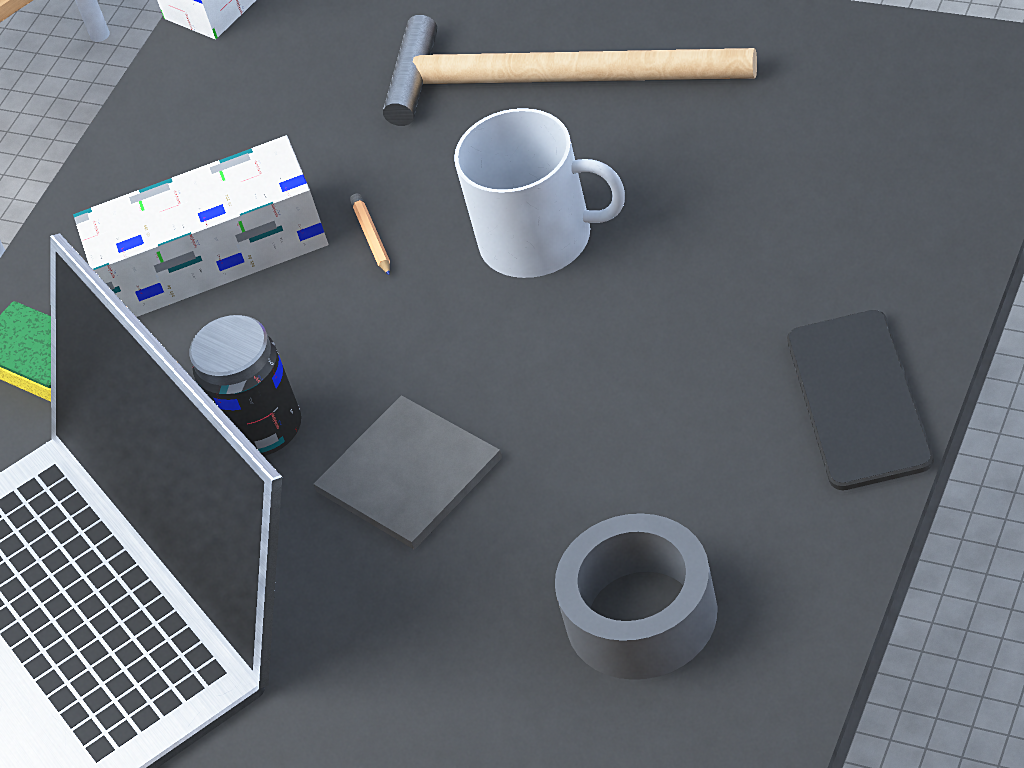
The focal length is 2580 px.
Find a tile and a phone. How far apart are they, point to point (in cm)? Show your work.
Tile: at (408, 471), depth: about 193.4 cm
Phone: at (859, 400), depth: about 190.1 cm
Difference across the image: about 33.8 cm
Depth difference = 193.4 - 190.1 = 3.3 cm
Straight-line distance = sqrt(difference across the image^2 + depth difference^2) = sqrt(33.8^2 + 3.3^2) = 34.0 cm
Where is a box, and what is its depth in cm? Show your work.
Pixel: (203, 228)
Opposite edges: (180, 175), (220, 285)
Span in the image = sqrt((220 - 180)^2 + (285 - 175)^2) = 117 px
Real span: about 9.5 cm
Depth = focal length * real span / span in the image = 2580 * 9.5 / 117 = 209.5 cm
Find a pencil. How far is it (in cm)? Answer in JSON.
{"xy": [370, 232], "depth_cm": 210.6}
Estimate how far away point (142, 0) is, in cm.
364.4
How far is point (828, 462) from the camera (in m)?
1.869
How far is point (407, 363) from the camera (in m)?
2.018
